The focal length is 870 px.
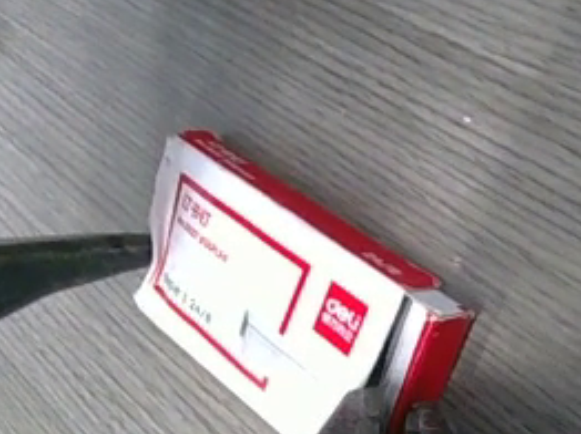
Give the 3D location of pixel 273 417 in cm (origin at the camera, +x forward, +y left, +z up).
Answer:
(16.4, 0.3, -3.8)

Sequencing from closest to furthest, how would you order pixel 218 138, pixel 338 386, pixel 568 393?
pixel 568 393 < pixel 338 386 < pixel 218 138

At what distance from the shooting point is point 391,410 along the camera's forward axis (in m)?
0.143

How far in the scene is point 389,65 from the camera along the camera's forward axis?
156 millimetres

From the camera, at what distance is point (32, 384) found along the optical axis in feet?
0.819

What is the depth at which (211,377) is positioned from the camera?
0.191m

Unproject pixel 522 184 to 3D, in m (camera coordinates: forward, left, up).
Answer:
(0.135, -0.037, 0.005)

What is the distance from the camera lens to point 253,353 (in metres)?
0.167

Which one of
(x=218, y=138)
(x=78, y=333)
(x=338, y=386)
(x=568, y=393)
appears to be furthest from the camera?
(x=78, y=333)

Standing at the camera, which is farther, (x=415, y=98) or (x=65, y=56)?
(x=65, y=56)

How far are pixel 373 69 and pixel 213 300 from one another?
5.5cm

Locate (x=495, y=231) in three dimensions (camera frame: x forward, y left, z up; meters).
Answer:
(0.139, -0.033, -0.002)

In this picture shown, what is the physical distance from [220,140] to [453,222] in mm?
63

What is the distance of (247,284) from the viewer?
0.169 metres

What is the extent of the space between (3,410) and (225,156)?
12.8 centimetres

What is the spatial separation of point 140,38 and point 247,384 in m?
0.088

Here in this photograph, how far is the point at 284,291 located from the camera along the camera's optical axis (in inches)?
6.33

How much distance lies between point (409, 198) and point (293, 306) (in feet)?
0.095

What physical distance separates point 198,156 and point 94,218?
0.185 ft

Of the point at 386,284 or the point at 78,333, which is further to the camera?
the point at 78,333

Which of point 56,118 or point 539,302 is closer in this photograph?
point 539,302

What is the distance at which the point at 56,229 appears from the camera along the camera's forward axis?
239 millimetres

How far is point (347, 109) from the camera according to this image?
16.3 cm
